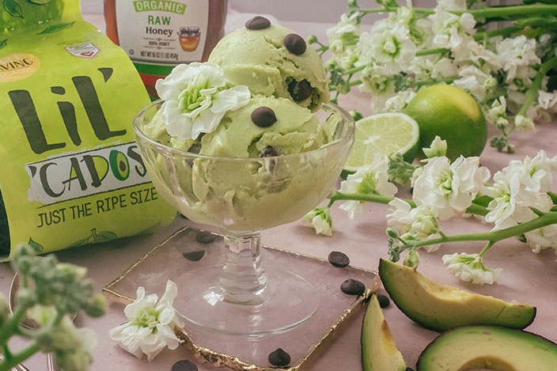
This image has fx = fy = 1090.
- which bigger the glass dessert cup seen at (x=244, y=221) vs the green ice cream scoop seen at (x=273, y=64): The glass dessert cup
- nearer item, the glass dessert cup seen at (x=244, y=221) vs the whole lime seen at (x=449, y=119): The glass dessert cup
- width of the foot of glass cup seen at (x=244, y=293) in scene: 2.5 inches
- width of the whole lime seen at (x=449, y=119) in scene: 1.9 inches
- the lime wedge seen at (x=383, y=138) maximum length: 1.8 inches
